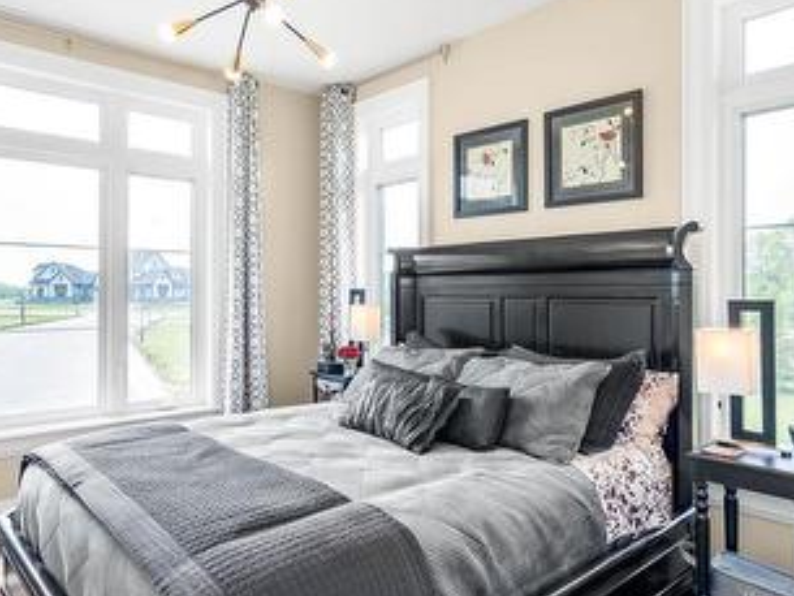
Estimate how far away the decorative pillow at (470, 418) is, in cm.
252.7
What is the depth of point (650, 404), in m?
2.596
